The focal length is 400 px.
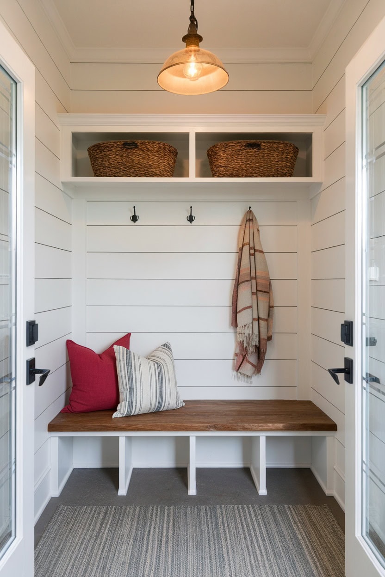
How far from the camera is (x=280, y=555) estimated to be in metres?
1.78

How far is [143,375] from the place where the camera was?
7.68ft

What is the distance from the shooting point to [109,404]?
2416mm

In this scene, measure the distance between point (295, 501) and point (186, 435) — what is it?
27.7 inches

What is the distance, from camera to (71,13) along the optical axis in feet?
7.15

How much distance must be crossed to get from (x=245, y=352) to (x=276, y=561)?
45.1 inches

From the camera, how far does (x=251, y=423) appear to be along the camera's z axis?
224 centimetres

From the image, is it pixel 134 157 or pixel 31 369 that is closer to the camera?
pixel 31 369

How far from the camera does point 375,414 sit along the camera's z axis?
4.45ft

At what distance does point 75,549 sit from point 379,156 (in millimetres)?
2058

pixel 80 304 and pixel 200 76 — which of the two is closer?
pixel 200 76

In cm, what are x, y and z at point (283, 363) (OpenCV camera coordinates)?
(61, 50, 265)

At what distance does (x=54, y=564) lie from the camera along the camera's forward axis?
1.73 metres

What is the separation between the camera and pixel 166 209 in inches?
103

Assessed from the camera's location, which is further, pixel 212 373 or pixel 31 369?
pixel 212 373

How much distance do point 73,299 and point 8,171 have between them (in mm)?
1356

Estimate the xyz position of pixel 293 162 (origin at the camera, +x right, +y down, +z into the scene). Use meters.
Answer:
(0.60, -0.75, 2.39)

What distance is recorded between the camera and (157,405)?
93.6 inches

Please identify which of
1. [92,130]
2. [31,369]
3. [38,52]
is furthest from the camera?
[92,130]

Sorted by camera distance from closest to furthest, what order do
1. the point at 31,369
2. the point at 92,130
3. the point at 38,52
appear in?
the point at 31,369 → the point at 38,52 → the point at 92,130

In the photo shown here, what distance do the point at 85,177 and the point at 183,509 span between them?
6.41ft

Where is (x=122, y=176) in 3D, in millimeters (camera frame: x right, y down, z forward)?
(-411, -655, 2342)

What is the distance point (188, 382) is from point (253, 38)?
219 cm
